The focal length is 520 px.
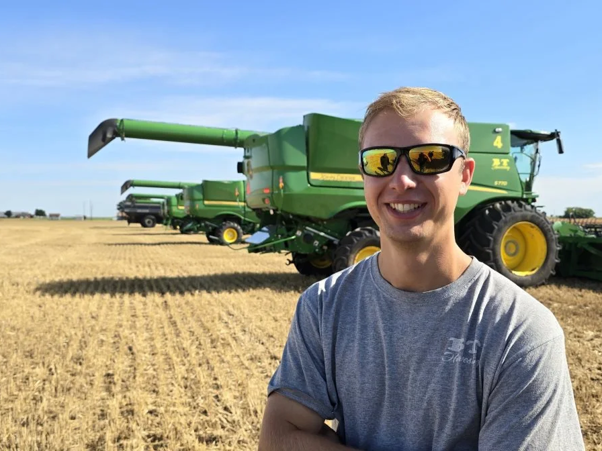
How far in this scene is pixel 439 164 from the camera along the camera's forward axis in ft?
4.29

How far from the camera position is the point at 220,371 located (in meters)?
4.24

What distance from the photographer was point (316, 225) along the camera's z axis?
836cm

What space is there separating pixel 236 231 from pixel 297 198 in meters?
13.0

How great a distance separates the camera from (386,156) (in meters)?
1.34

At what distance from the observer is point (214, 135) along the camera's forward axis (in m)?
10.1

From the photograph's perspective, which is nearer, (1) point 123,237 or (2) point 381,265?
(2) point 381,265

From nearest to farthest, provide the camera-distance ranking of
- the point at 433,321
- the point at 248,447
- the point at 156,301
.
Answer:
1. the point at 433,321
2. the point at 248,447
3. the point at 156,301

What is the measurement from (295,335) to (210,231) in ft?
68.7

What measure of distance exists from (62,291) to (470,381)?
27.6 ft

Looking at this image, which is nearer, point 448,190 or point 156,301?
point 448,190

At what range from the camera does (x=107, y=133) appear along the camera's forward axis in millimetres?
9128

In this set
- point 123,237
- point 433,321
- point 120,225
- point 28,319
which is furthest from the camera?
point 120,225

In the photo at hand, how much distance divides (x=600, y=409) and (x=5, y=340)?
17.4ft

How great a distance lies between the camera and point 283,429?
1.37 metres

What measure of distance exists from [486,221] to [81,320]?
588 centimetres

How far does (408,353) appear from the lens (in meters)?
1.28

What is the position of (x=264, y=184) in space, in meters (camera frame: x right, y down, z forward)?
(-0.59, -0.66, 8.45)

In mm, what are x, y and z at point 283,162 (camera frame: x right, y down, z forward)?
(-257, -952, 7926)

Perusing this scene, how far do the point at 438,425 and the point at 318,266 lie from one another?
8632 millimetres

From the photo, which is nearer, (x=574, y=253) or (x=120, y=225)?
(x=574, y=253)

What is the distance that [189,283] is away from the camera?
30.2 ft

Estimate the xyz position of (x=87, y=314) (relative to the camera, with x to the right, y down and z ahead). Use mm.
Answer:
(-2664, 1113, 6599)
